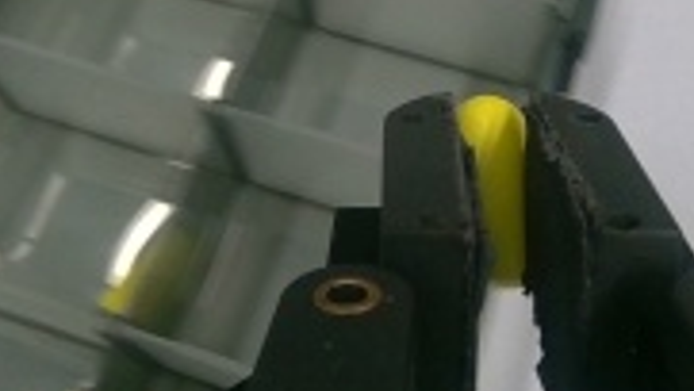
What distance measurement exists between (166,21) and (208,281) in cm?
7.7

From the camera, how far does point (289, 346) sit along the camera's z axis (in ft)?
0.21

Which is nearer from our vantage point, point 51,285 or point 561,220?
point 561,220

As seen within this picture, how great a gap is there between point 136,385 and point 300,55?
0.09 m

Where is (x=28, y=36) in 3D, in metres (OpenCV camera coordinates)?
(-0.087, -0.044, 0.233)

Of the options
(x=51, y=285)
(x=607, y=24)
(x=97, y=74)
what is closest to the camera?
(x=97, y=74)

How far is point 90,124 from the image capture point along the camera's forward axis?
21.6cm

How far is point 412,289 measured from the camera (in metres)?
0.07

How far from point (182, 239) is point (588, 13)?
111 millimetres

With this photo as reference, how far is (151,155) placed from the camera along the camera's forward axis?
22.0 centimetres

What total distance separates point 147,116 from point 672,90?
14.0 centimetres

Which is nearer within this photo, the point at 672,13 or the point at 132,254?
the point at 132,254

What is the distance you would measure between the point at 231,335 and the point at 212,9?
0.09 m

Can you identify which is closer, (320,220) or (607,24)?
(320,220)

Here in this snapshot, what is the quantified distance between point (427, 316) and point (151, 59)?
17.3 cm

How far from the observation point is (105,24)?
23.5 cm

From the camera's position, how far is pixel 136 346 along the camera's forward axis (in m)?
0.18

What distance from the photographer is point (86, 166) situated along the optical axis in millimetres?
220

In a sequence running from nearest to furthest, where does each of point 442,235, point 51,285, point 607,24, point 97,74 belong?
1. point 442,235
2. point 97,74
3. point 51,285
4. point 607,24

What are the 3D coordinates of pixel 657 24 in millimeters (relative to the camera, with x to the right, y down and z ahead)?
(90, -49, 231)

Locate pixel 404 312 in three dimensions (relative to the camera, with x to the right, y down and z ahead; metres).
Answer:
(0.005, 0.009, 0.068)

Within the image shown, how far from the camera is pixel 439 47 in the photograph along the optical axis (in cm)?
21.9

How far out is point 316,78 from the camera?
22.6cm
